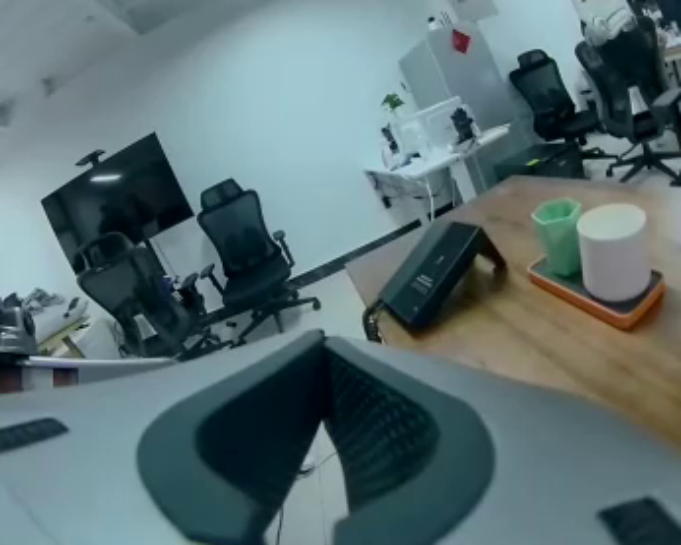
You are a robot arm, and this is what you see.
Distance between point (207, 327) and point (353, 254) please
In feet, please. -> Approximately 4.1 feet.
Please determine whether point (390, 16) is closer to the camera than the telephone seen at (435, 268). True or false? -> false
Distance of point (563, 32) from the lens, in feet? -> Depth: 5.9 feet.
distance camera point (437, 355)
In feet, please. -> Around 1.2 feet.
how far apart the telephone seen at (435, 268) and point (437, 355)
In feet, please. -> They're about 0.4 feet apart.
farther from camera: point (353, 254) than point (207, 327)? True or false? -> true
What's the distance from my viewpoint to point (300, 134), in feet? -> About 6.8 feet.
